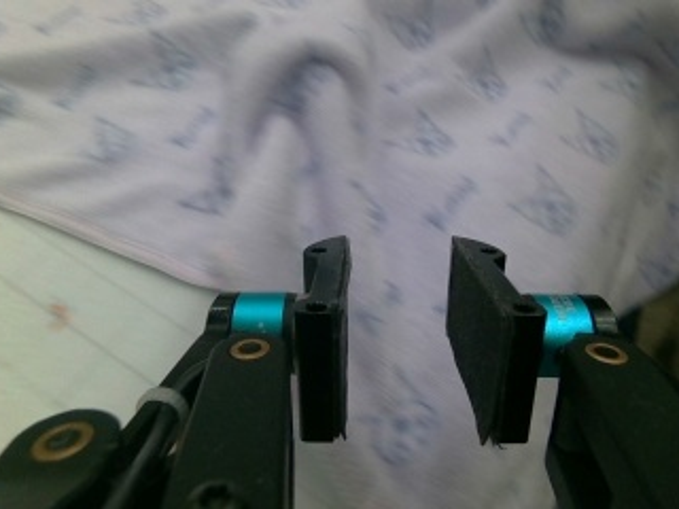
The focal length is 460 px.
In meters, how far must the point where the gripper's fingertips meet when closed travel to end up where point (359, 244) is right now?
0.07

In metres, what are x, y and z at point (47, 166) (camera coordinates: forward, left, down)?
(0.197, 0.123, -0.037)

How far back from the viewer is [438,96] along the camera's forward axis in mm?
221

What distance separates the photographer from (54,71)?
227 mm

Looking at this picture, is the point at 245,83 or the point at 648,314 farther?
the point at 648,314

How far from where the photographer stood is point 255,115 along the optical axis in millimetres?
210

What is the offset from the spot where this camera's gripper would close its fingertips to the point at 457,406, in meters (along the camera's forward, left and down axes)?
(0.033, -0.025, 0.041)

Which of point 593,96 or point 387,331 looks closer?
point 387,331

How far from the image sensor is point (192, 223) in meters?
0.18

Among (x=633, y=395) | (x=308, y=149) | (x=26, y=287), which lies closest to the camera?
(x=633, y=395)

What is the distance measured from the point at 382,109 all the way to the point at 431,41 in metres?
0.05

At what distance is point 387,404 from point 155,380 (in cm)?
7.5

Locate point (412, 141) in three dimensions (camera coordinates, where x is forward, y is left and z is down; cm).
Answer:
(20.8, -3.3, -5.1)

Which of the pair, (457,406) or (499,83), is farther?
(499,83)

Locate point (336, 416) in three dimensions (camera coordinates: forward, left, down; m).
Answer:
(0.079, 0.001, 0.028)

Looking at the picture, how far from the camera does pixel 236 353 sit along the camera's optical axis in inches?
2.77

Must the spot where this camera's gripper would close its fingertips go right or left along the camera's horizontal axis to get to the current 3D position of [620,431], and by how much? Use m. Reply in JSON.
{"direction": "right", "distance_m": 0.021}

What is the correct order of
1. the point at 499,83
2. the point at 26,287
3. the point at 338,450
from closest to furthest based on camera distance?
the point at 338,450 < the point at 26,287 < the point at 499,83

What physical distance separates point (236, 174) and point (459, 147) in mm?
99

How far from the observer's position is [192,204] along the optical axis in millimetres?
187

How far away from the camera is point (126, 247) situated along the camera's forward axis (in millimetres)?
176

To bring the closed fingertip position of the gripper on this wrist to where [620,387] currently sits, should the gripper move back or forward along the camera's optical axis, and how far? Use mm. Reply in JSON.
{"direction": "back", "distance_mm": 51}

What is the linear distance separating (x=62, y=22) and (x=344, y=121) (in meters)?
0.17

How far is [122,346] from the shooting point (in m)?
0.16

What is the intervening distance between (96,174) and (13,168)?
3.5cm

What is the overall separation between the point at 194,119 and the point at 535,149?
15.5 centimetres

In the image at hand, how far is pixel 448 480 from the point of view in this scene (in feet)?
0.45
